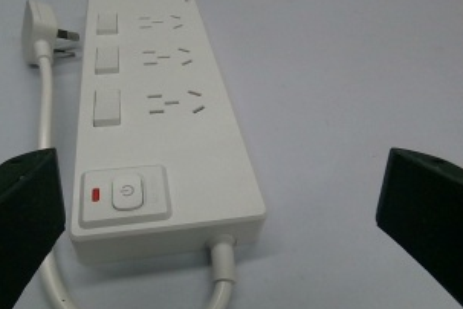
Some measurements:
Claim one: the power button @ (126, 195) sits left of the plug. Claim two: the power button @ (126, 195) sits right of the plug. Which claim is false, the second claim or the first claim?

the first claim

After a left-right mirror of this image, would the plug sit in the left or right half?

right

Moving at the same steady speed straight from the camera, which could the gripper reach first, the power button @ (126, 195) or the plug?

the power button

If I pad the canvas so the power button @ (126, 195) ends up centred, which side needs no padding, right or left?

right

